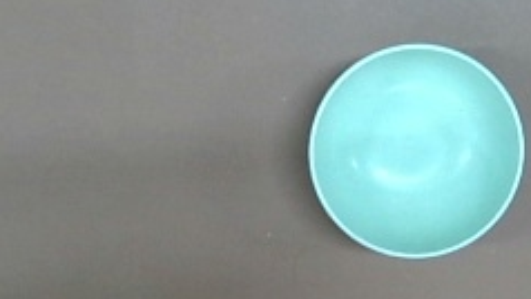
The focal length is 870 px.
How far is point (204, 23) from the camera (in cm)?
57.3
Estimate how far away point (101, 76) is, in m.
0.575
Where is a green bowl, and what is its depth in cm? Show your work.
Location: (413, 143)
Endpoints: (311, 151), (523, 151)
Apparent size = 523 - 311 = 212 px
Physical size: about 13.5 cm
Depth = focal length * physical size / apparent size = 870 * 13.5 / 212 = 55.4 cm
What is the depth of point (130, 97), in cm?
57.8
